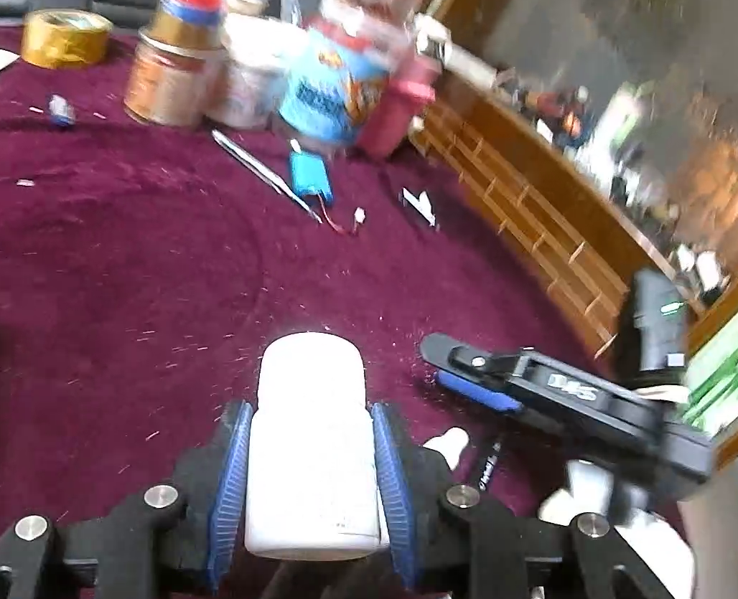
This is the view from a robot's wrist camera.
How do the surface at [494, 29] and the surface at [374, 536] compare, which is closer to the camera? the surface at [374, 536]
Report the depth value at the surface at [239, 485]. 9.1 centimetres
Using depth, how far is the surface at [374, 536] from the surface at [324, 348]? 5.5 centimetres
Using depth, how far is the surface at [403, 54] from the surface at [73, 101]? 33.3 centimetres
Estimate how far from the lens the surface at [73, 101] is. 31.6 centimetres
